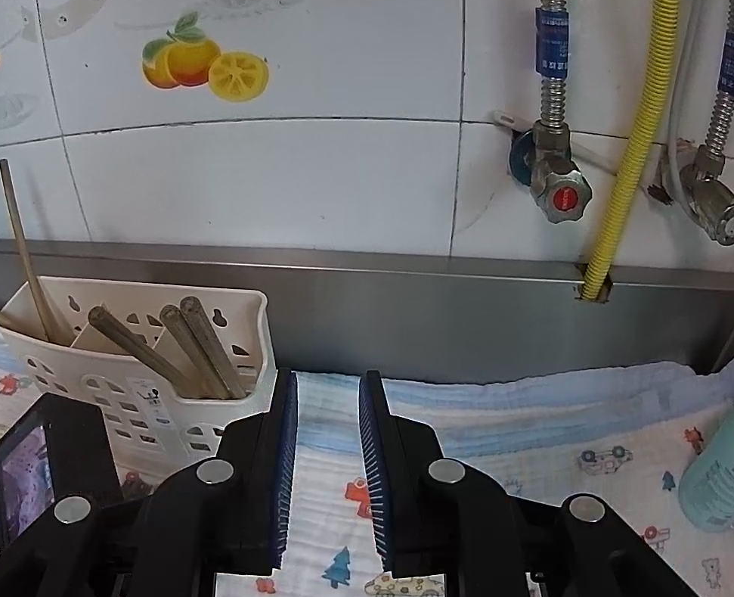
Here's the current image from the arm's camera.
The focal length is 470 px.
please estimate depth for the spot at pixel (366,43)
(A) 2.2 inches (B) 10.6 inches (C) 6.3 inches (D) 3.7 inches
(B)
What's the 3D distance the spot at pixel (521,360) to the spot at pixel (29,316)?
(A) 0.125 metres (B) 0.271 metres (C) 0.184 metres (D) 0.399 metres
(D)
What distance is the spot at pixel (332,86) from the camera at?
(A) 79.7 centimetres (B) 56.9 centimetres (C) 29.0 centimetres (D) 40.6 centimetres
(C)
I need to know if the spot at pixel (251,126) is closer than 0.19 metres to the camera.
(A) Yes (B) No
(B)
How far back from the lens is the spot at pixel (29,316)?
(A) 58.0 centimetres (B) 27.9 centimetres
(B)
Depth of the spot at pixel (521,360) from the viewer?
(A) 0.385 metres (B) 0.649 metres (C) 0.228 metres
(A)
